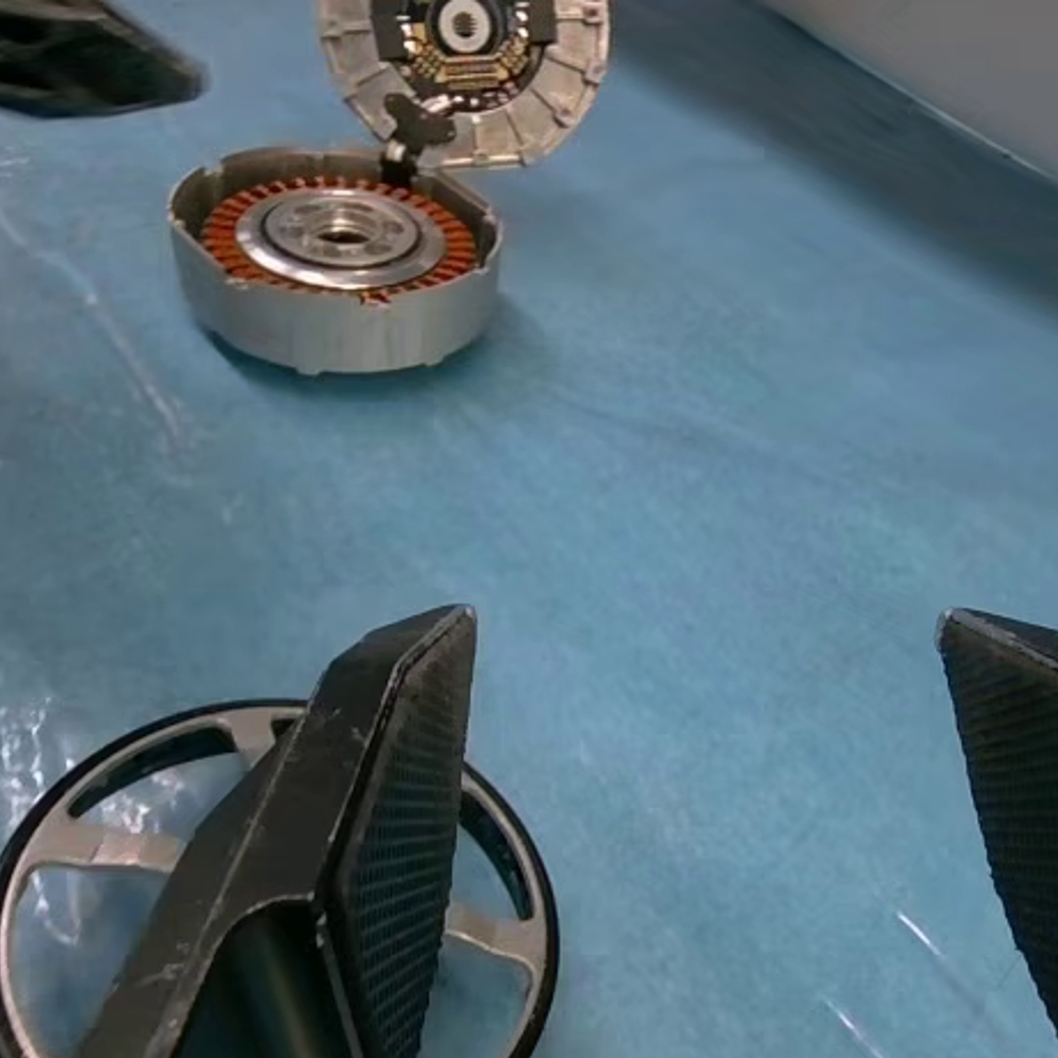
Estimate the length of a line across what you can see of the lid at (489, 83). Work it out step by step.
Real span ≈ 8.8 cm
Edges: (338, 83), (597, 83)
Apparent span = 597 − 338 = 259 px
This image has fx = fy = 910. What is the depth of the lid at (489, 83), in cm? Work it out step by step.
Distance = focal length × real span ÷ apparent span = 910 × 8.8 ÷ 259 = 30.9 cm
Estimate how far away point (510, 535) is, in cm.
23.8
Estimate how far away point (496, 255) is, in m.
0.27
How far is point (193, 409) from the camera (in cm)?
24.7
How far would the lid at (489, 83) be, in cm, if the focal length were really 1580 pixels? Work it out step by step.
Distance = focal length × real span ÷ apparent span = 1580 × 8.8 ÷ 259 = 53.7 cm
